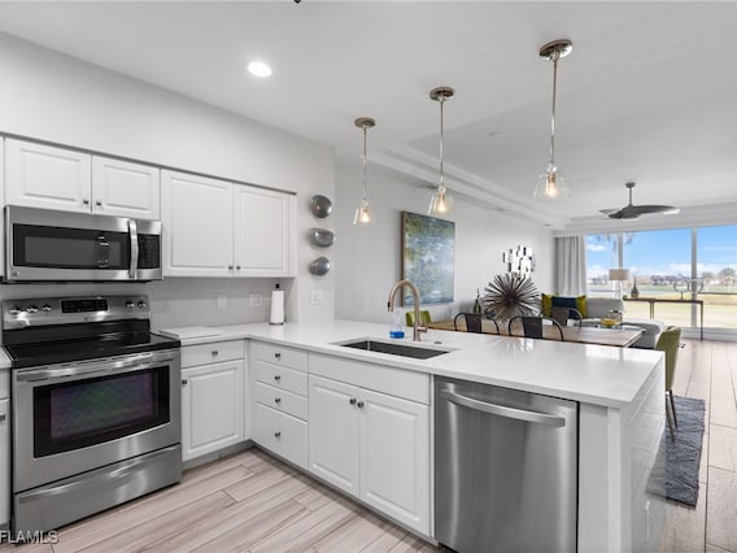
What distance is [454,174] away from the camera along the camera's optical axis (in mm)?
5316

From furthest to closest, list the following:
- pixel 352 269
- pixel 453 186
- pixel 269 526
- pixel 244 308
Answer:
pixel 453 186
pixel 352 269
pixel 244 308
pixel 269 526

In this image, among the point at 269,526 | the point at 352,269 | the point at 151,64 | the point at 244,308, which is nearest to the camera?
the point at 269,526

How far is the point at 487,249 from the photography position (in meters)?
7.19

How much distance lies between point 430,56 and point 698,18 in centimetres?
130

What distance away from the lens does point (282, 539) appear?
195cm

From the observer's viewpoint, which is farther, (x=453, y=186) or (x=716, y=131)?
(x=453, y=186)

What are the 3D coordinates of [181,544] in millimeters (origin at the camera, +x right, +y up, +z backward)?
(-884, -1268, -1920)

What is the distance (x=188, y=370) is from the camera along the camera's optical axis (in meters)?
2.56

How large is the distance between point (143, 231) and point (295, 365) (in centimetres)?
128

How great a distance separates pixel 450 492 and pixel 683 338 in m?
8.78

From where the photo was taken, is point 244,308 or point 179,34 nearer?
point 179,34

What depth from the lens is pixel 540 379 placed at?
5.01 feet

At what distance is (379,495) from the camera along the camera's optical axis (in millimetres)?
1998

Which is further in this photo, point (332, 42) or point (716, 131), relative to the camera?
point (716, 131)

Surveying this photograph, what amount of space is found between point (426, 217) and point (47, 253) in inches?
170

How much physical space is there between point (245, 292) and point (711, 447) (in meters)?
3.80

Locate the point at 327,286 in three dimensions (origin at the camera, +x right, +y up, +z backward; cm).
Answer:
(-38, -9, -379)

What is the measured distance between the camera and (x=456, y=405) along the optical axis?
5.59 feet

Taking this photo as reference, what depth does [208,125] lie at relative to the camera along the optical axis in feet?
9.68

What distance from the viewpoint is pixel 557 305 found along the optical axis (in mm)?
7365

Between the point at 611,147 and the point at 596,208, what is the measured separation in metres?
4.01

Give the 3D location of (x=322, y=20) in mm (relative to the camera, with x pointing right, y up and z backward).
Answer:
(-224, 1265, -1974)
